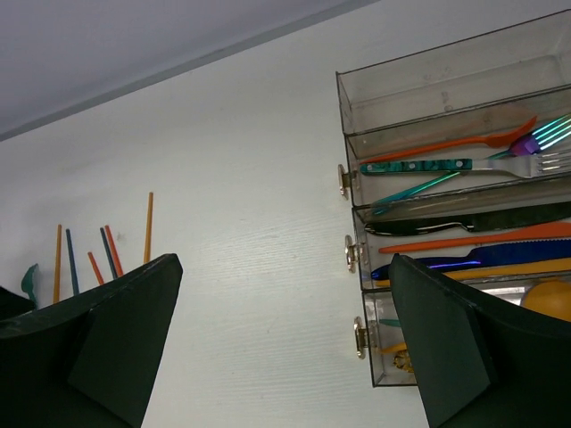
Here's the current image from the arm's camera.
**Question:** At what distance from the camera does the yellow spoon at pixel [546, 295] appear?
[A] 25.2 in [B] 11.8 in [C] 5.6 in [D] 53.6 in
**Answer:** B

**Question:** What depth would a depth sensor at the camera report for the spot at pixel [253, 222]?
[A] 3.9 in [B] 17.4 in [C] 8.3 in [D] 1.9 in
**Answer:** B

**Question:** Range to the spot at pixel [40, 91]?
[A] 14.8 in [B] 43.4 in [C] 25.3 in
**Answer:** C

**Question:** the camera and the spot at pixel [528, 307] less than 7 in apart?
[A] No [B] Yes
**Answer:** A

